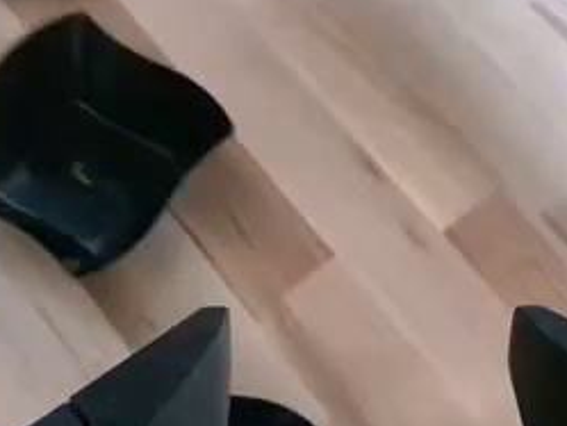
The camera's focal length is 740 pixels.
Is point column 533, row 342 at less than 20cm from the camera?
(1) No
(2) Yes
2
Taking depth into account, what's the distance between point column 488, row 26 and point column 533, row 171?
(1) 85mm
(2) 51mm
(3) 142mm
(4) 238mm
1
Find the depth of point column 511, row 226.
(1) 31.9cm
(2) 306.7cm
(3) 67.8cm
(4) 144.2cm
1
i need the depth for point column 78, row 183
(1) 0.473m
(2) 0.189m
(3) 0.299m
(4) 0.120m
3
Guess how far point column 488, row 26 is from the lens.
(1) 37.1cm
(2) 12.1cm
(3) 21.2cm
1
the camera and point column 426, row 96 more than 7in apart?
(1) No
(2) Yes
2
